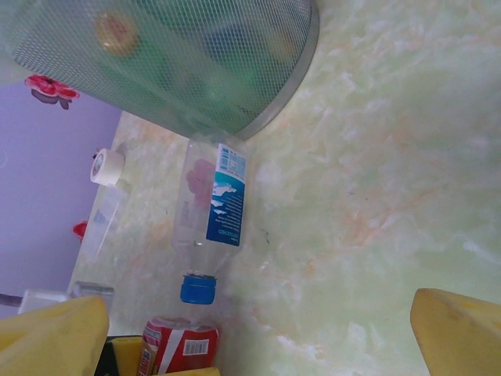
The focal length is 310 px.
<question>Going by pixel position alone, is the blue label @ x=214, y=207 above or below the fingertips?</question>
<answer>In the frame, the blue label @ x=214, y=207 is above the fingertips.</answer>
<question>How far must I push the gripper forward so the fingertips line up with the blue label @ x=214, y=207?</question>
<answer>Still 16.6 cm.</answer>
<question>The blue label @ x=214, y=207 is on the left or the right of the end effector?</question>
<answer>My answer: left.</answer>
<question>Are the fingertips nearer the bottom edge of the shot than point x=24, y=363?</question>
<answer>No.</answer>
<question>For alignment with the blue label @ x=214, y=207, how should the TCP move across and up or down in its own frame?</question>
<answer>You'd move 3.5 cm to the left and 5.5 cm down.</answer>
